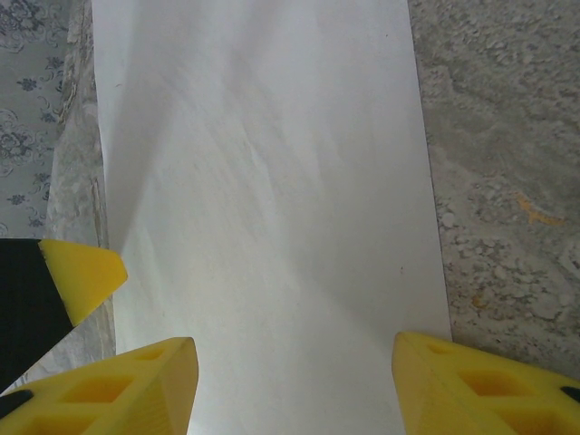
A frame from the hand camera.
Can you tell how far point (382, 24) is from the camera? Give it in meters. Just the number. 0.10
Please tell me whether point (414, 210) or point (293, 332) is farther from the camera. point (293, 332)
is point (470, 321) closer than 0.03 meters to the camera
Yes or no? no
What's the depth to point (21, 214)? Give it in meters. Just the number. 0.36
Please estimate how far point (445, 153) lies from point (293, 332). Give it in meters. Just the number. 0.08
